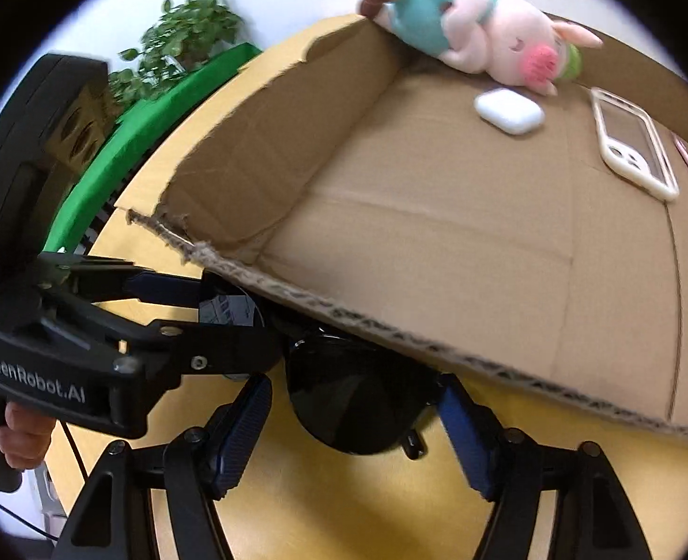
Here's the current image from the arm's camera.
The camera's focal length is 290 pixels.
**Tell me if the white earbud case is nearer to the camera than 70 millimeters. Return a boolean. Write 'NOT_FOUND' for anything that's not in the picture.**
false

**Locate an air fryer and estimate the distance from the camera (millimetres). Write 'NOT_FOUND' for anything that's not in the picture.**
NOT_FOUND

**Give a pixel on the cardboard box, and its distance along the optical axis in millimetres. Write 'NOT_FOUND' for anything that's not in the picture.**
<445, 236>, 142 millimeters

